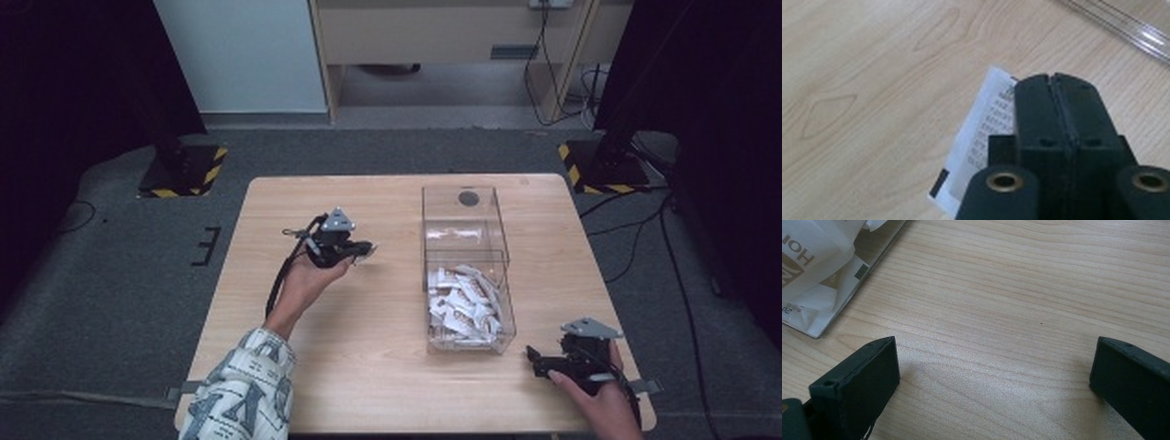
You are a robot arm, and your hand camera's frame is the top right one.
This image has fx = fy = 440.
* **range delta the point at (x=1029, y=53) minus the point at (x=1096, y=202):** 0.15 m.
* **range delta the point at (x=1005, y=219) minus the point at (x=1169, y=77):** -0.15 m.
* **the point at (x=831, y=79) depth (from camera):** 0.22 m.
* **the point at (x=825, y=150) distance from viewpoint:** 0.20 m.
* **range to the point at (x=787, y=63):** 0.23 m.
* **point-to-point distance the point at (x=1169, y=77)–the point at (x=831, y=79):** 0.17 m.
